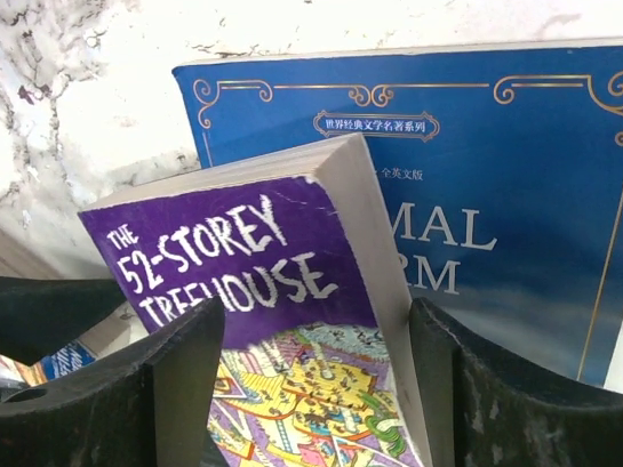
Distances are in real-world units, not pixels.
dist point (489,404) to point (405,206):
7.7 centimetres.
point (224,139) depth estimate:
16.1 centimetres.
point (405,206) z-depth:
13.9 centimetres.
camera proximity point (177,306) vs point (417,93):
Point (417,93).
